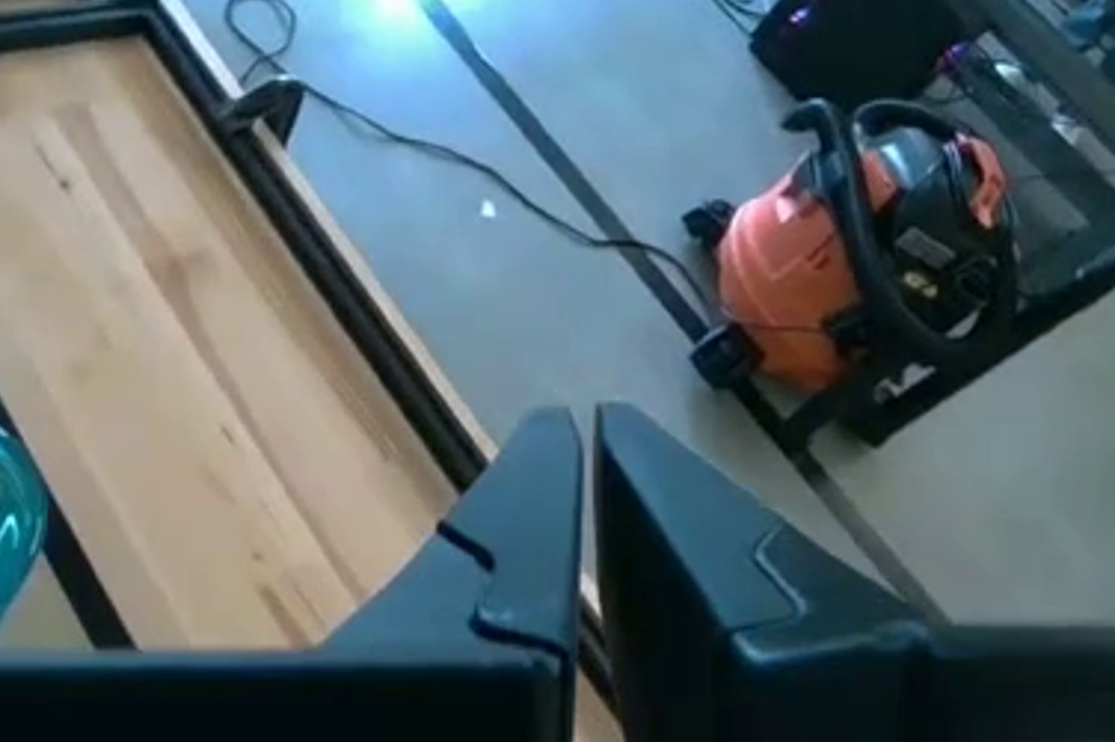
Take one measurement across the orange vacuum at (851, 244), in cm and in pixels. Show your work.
Physical size: about 58.5 cm
Endpoints: (711, 251), (1013, 237)
Apparent size = sqrt((1013 - 711)^2 + (251 - 237)^2) = 302 px
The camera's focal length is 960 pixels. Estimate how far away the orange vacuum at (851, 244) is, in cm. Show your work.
Distance from the camera = focal length * physical size / apparent size = 960 * 58.5 / 302 = 186.0 cm
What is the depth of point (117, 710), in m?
0.035
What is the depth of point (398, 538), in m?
0.565
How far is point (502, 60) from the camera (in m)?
2.386
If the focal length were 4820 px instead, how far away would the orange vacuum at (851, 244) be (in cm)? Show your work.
Distance from the camera = focal length * physical size / apparent size = 4820 * 58.5 / 302 = 933.7 cm
